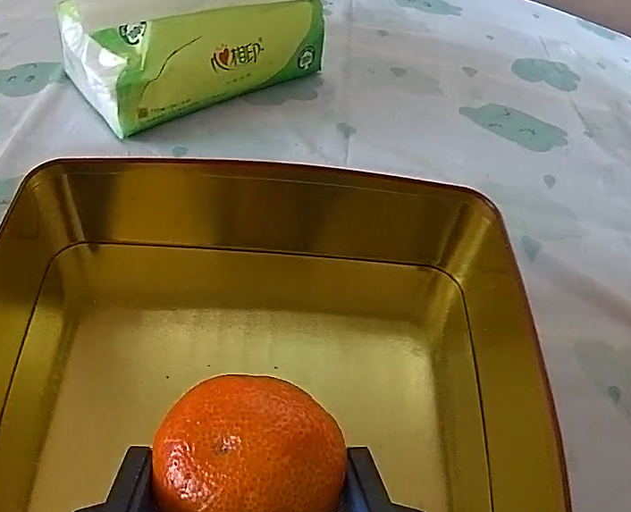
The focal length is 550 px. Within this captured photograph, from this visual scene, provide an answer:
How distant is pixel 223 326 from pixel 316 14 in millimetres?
191

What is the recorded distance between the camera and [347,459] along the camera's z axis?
0.11 meters

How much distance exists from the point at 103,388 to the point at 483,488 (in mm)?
140

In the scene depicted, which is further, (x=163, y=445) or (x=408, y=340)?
(x=408, y=340)

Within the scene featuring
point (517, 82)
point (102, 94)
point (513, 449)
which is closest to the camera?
point (513, 449)

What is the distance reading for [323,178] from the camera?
19.9 cm

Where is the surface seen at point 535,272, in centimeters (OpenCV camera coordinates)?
(10.4, 0.6, 24.6)

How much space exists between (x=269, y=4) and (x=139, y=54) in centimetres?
7.6

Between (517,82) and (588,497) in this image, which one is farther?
(517,82)

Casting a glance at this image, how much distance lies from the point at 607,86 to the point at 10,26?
0.48m

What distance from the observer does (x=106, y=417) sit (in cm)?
17.4

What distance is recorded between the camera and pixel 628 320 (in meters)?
0.24

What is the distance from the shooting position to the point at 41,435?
0.543 feet

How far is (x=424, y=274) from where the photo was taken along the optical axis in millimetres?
231

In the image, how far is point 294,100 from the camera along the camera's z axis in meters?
0.31

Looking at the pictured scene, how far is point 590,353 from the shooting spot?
22.1cm

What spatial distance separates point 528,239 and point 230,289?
14.8cm

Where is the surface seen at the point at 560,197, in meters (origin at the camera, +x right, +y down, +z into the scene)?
(0.138, -0.036, 0.287)

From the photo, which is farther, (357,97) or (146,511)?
(357,97)

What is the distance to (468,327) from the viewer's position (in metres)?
0.22

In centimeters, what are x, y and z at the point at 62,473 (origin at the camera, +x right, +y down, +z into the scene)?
(-8.3, 7.1, 15.8)

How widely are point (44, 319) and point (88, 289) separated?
0.072 ft

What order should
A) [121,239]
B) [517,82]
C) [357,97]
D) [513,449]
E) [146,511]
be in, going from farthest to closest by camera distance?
[517,82] → [357,97] → [121,239] → [513,449] → [146,511]
